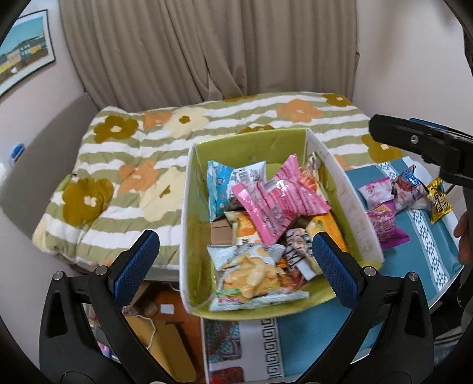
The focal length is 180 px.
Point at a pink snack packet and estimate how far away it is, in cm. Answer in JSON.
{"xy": [275, 203], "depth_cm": 25.2}
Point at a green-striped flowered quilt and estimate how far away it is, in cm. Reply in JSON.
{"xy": [124, 187], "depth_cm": 68.1}
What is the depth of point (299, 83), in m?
1.24
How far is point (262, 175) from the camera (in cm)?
34.3
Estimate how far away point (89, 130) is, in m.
0.82
